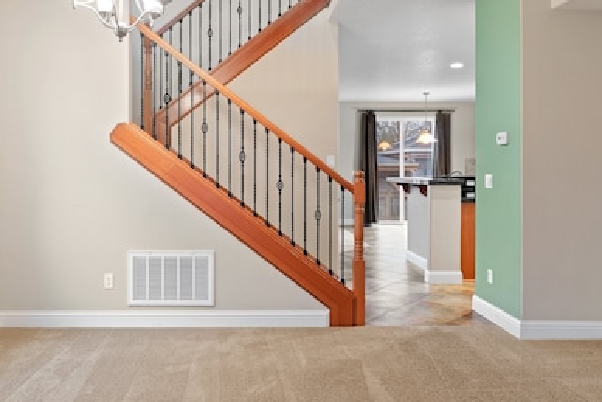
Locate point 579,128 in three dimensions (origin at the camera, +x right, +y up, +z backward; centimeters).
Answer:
(202, 54, -418)

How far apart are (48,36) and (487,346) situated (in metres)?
3.99

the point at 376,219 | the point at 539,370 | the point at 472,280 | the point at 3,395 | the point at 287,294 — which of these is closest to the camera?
the point at 3,395

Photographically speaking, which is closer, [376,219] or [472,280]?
[472,280]

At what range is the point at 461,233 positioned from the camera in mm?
6328

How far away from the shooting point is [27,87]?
398 centimetres

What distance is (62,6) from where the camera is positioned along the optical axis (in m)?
3.98

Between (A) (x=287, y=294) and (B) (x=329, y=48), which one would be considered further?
(B) (x=329, y=48)

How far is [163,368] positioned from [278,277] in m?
1.25

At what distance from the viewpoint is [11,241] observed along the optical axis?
4024 millimetres

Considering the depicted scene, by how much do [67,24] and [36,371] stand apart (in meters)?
2.55

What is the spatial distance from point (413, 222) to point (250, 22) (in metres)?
3.26

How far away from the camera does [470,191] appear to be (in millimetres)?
6351

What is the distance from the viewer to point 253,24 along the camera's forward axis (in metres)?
5.80

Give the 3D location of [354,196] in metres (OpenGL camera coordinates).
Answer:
(0.41, 0.04, -4.38)

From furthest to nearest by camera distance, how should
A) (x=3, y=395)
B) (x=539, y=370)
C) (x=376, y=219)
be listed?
(x=376, y=219) > (x=539, y=370) > (x=3, y=395)

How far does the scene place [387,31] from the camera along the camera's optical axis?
582cm

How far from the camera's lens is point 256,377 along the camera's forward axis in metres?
3.25

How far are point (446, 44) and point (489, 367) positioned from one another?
412 centimetres

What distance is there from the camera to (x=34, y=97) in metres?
3.99

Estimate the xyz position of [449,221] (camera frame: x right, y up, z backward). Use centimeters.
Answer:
(164, -22, -629)

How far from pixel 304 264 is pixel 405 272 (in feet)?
9.21

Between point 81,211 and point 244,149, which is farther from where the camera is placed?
point 244,149
